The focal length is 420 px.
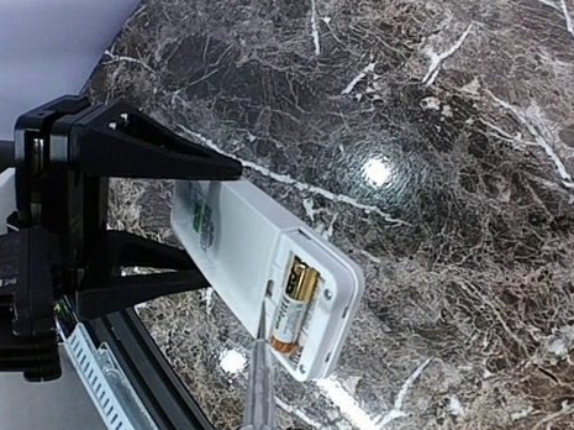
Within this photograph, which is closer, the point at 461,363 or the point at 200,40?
the point at 461,363

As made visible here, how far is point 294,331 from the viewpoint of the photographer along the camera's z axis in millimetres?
164

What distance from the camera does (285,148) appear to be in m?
0.374

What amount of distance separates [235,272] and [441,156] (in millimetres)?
194

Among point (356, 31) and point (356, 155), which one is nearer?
point (356, 155)

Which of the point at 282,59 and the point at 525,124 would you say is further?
the point at 282,59

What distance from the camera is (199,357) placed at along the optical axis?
36.7cm

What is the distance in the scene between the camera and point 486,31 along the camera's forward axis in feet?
0.993

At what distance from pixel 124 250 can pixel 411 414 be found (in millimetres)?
222

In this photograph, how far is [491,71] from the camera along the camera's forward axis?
0.968 ft

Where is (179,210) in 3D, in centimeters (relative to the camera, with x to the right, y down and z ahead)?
(-5.9, -0.3, 22.9)

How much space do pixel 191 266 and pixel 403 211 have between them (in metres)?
0.164

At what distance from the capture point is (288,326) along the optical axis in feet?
0.537

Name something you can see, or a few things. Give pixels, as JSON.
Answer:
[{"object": "thin clear-handled screwdriver", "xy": [259, 398]}]

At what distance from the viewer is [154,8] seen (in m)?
0.547

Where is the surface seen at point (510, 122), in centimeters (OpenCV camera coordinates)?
(16.6, -6.9, 28.1)

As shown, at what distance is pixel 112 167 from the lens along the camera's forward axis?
0.166 metres

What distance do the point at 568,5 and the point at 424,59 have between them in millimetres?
139
